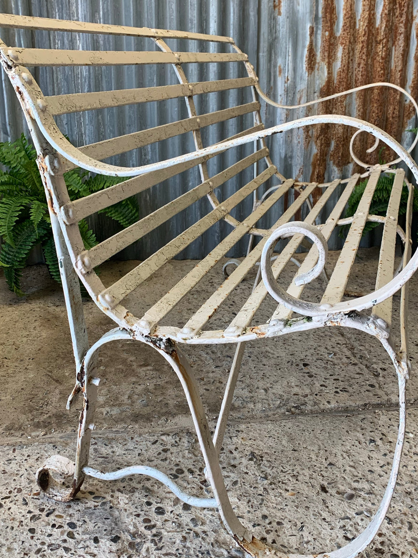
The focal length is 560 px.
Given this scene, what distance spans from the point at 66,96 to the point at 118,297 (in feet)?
1.68

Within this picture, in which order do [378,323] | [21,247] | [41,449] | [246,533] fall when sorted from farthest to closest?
1. [21,247]
2. [41,449]
3. [246,533]
4. [378,323]

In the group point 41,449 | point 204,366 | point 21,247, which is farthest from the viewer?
point 21,247

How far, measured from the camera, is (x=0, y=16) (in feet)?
4.22

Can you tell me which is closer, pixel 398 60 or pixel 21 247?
pixel 21 247

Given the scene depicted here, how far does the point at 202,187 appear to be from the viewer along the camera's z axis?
6.61 feet

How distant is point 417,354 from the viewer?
8.03 ft

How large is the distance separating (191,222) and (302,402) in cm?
180

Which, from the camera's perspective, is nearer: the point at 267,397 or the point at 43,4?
the point at 267,397

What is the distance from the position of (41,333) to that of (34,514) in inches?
48.7

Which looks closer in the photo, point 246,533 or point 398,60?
point 246,533

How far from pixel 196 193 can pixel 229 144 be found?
76 cm

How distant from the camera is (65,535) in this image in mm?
1527

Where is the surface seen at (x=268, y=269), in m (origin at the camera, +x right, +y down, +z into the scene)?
(0.11, -0.02, 1.07)

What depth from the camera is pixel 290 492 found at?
5.52 ft

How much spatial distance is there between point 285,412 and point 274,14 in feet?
8.08

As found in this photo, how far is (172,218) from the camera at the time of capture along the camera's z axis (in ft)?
11.6

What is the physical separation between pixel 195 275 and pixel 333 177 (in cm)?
238

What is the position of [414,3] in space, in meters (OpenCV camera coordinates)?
(1.25, -1.67, 3.45)

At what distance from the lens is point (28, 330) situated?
2.76 meters

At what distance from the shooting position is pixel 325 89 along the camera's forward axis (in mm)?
3507

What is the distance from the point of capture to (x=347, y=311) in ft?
3.66

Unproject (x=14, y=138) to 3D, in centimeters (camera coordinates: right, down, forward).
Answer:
(-117, -84, 339)
